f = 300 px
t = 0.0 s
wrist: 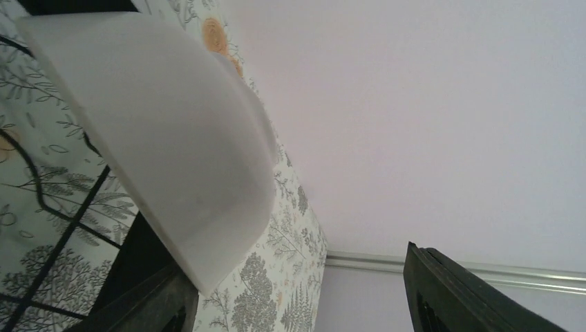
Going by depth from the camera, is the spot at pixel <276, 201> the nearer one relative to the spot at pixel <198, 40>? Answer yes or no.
no
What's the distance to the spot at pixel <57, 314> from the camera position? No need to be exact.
154 mm
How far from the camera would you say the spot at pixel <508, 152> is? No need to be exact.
345 mm
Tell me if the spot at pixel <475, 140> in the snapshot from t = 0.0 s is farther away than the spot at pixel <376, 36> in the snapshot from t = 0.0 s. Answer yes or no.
yes
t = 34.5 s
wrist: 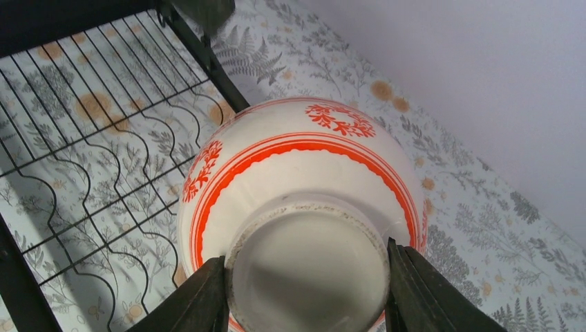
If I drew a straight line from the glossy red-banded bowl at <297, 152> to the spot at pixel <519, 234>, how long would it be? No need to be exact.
515 mm
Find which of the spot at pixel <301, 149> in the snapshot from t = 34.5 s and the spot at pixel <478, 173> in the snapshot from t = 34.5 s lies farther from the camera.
the spot at pixel <478, 173> in the snapshot from t = 34.5 s
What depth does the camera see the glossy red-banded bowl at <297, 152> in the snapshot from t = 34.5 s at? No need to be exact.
97 mm
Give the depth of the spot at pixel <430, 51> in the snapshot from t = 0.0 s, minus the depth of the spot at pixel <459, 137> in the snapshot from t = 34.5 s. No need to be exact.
-223 mm
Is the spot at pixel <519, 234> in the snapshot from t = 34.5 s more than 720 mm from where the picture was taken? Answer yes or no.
no
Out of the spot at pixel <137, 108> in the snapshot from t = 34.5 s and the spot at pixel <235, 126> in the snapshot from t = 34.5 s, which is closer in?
the spot at pixel <235, 126> in the snapshot from t = 34.5 s
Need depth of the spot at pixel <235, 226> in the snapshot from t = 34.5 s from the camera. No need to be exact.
94 mm
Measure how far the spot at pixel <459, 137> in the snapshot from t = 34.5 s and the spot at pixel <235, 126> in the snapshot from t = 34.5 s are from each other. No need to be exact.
492 mm
